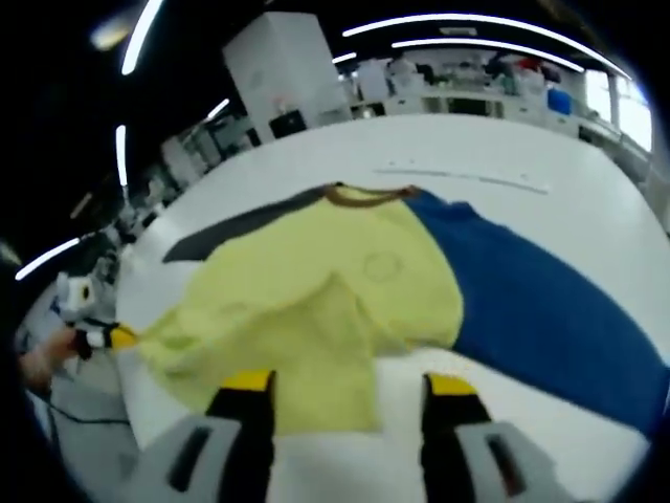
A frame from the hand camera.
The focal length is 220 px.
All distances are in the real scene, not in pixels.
**Question:** Please give distance of the spot at pixel (392, 276) from the spot at pixel (197, 152).
**Answer:** 233.0 inches

**Question:** hey which is further back, the brown collar located at (366, 196) or the spot at pixel (316, 270)
**Answer:** Looks like the brown collar located at (366, 196).

**Question:** The brown collar located at (366, 196) to the spot at pixel (317, 133), how far?
**Answer:** That's roughly 27.7 inches.

**Question:** What's the distance from my viewpoint to the spot at pixel (230, 162)?
**Answer:** Maybe 44.2 inches.

**Question:** which of the spot at pixel (197, 152) and the spot at pixel (317, 133) does the camera see from farther away
**Answer:** The spot at pixel (197, 152) is farther.

**Question:** Estimate depth: the spot at pixel (392, 276).
**Answer:** Around 7.2 inches.

**Question:** What distance is the spot at pixel (358, 109) from the camera at?
**Answer:** About 85.1 inches.

